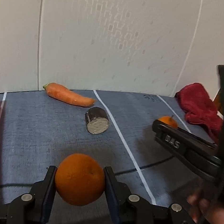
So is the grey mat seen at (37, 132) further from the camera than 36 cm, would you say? no
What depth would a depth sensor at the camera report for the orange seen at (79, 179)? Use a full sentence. The distance between the camera and the orange seen at (79, 179) comes out to 8.7 cm.
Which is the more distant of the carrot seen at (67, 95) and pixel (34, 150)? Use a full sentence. Between the carrot seen at (67, 95) and pixel (34, 150), the one lying at greater depth is the carrot seen at (67, 95).
